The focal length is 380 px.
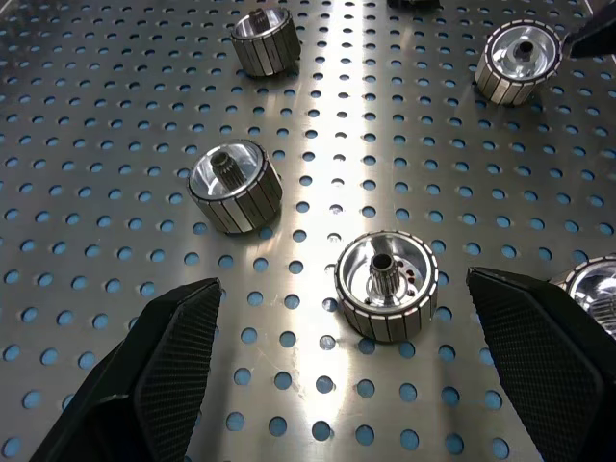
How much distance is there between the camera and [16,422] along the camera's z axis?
0.437ft

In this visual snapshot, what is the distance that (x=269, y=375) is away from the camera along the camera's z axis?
0.137m

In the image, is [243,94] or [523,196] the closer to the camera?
[523,196]

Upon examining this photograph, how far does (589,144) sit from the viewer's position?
7.11 inches

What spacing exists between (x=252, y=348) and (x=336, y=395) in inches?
1.36

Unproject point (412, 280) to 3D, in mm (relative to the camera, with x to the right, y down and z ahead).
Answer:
(36, 16, 132)

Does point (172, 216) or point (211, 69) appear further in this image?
point (211, 69)

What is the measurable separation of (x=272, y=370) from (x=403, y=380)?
0.047m

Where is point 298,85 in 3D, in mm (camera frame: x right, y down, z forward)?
(-5, -83, 210)

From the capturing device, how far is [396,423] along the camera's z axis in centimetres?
12.9

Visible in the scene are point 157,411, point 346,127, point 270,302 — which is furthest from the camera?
point 346,127

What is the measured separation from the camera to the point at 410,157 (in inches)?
7.07

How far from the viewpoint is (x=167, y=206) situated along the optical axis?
17.3cm

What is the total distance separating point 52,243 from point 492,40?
23.6cm

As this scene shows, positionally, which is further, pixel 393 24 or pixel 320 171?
pixel 393 24

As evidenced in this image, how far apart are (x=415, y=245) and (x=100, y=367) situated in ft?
0.340

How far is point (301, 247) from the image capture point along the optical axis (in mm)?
162

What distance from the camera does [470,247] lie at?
0.158m

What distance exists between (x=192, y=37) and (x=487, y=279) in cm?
23.5

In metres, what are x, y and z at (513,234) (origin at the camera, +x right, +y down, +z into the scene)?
(0.086, 0.000, 0.159)

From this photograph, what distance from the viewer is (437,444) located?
125mm

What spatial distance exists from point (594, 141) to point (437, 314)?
12.2 cm

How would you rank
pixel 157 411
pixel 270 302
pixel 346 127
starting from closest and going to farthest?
pixel 157 411 < pixel 270 302 < pixel 346 127
